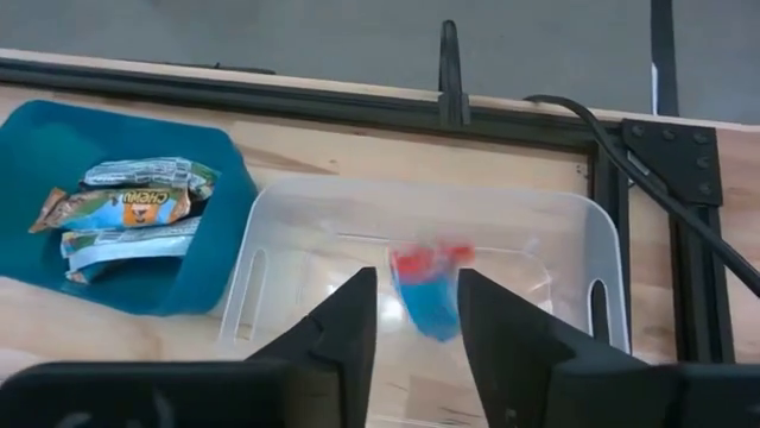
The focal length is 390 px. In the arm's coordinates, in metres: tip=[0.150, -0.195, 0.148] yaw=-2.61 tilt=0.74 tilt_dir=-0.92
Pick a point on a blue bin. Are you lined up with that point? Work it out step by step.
Blue bin: at (59, 137)
Where the gripper would land if it went straight down: (421, 333)
Gap right in the image ≈ -0.301 m
Gap up in the image ≈ 0.159 m
Image right, in the arm's axes = (cos(yaw), sin(yaw)) = (cos(-2.61), sin(-2.61)) = (-0.862, -0.507)
Image up, in the arm's axes = (-sin(yaw), cos(yaw)) = (0.507, -0.862)
Move = gap right · image right + gap up · image up = -0.301 · (-0.862, -0.507) + 0.159 · (0.507, -0.862) = (0.340, 0.016) m
Goal = tip + move = (0.150, -0.195) + (0.340, 0.016) = (0.490, -0.179) m
Distance to move = √(0.340² + 0.016²) = 0.340 m
Lined up (within 0.02 m)? 0.340 ≥ 0.02, so no
